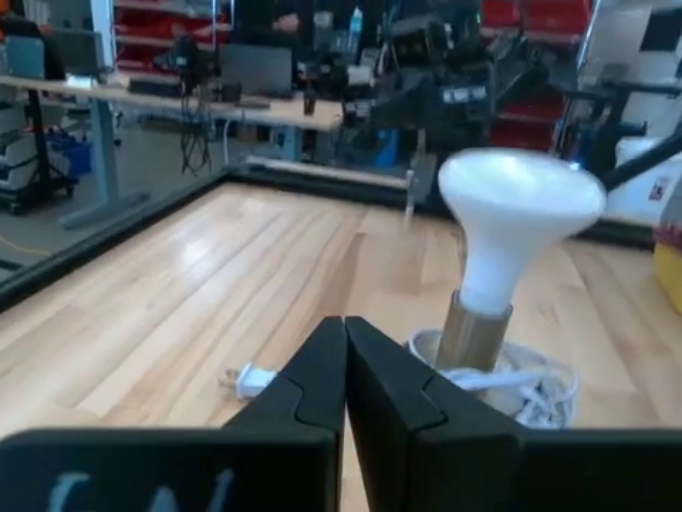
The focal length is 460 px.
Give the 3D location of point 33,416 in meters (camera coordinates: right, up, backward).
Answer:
(-0.198, -0.103, -0.279)

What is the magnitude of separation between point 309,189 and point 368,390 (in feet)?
2.277

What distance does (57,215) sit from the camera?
8.907ft

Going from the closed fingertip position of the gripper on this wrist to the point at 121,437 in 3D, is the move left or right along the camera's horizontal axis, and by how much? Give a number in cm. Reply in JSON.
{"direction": "left", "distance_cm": 1.8}

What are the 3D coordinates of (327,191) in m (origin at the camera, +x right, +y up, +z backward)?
(-0.024, 0.106, -0.756)

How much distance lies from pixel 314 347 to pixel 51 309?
394mm

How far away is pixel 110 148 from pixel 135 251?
8.662 feet

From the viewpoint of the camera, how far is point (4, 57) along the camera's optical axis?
7.386 feet

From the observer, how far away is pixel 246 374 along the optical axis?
0.320 m

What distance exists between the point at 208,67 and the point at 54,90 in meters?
0.764

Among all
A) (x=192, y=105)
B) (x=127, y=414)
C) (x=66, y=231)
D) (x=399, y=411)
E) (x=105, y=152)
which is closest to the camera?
(x=399, y=411)

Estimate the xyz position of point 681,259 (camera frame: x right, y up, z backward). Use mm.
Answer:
(354, -4, -506)

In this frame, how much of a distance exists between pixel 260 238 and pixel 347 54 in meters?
4.323

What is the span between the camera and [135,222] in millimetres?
550

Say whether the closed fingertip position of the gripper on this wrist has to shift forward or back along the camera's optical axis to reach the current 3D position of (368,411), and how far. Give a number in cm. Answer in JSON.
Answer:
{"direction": "back", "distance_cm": 2.7}

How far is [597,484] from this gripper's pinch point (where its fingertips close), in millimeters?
74

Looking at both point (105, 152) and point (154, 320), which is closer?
point (154, 320)

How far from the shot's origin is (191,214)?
0.626 meters

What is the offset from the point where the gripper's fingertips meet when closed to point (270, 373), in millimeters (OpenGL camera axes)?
(-52, -64, -215)

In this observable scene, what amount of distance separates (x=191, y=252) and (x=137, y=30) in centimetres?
510.1

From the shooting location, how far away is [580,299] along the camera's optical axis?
52.3cm

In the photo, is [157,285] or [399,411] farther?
[157,285]

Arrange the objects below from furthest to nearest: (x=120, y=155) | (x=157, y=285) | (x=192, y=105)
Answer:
1. (x=120, y=155)
2. (x=192, y=105)
3. (x=157, y=285)

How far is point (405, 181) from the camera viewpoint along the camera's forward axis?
2.719 ft

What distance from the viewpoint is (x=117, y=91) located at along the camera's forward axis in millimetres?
2098

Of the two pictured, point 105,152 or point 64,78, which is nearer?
point 64,78

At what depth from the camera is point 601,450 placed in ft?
0.121
